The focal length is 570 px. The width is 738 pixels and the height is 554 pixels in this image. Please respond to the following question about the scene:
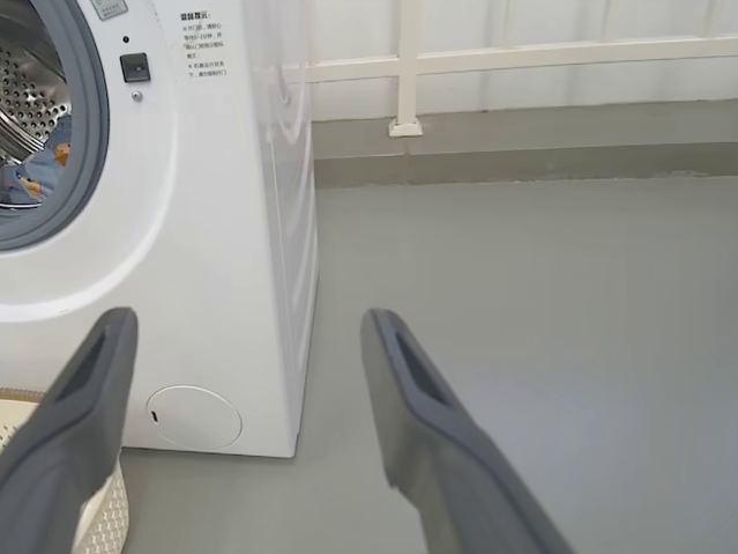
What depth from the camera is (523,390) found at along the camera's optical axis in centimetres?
74.1

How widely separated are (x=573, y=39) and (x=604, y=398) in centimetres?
77.1

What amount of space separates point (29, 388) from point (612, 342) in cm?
71.1

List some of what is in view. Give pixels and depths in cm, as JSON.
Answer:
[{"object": "white railing", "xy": [590, 50], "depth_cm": 116.3}]

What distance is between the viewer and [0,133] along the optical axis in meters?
0.749

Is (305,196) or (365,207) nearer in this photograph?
(305,196)

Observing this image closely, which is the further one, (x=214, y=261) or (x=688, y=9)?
(x=688, y=9)

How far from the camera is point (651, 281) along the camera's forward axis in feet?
3.003

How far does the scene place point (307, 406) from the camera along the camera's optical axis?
711 millimetres

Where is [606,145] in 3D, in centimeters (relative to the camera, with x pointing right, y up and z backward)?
(43.3, 24.8, -116.4)

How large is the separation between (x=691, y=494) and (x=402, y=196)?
0.687 meters

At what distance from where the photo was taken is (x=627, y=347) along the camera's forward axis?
0.801 metres

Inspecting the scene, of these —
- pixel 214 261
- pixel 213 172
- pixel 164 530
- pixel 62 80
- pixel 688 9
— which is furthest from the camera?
pixel 688 9

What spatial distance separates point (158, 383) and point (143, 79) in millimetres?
312

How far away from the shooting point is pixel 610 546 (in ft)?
1.910

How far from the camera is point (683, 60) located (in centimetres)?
129.3

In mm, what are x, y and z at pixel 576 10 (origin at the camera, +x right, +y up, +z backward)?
(393, 511, -1161)

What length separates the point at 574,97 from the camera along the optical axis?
131.8 cm
